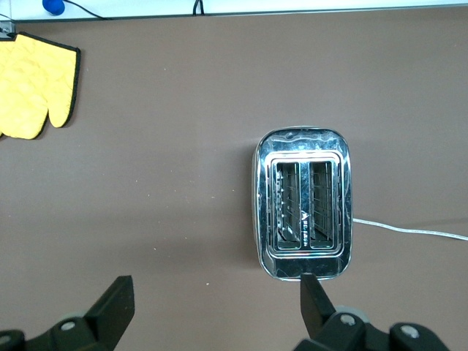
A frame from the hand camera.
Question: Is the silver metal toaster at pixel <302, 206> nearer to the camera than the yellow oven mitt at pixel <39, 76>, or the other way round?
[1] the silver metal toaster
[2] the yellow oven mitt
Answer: 1

